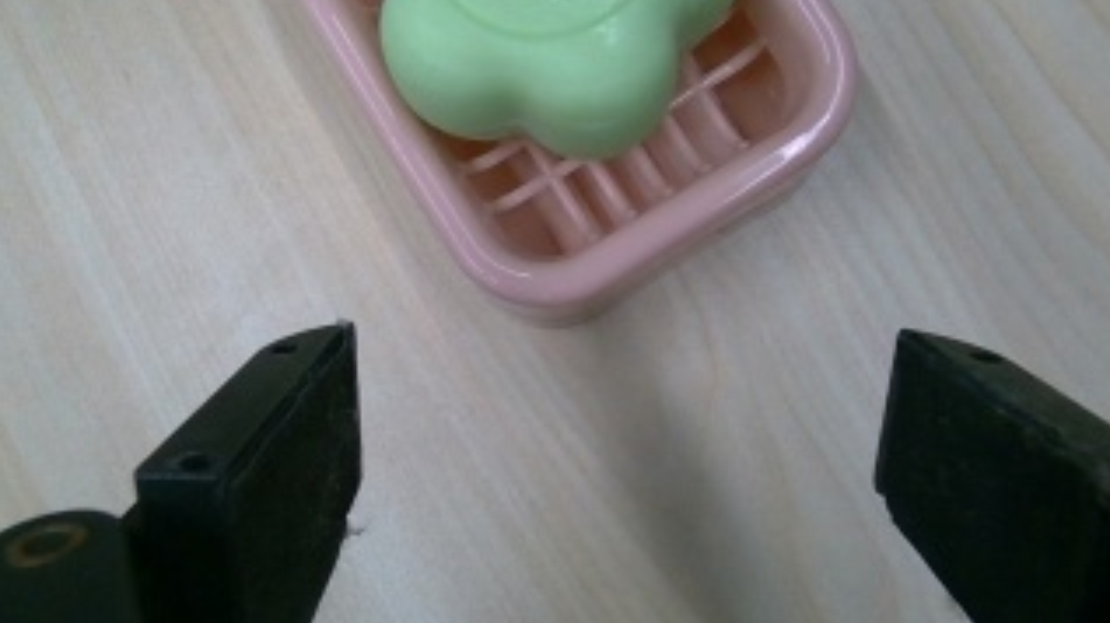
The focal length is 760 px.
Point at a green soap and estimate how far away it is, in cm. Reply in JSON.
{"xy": [558, 12], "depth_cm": 12.3}
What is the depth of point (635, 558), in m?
0.166
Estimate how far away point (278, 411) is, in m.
0.074
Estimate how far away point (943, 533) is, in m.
0.084
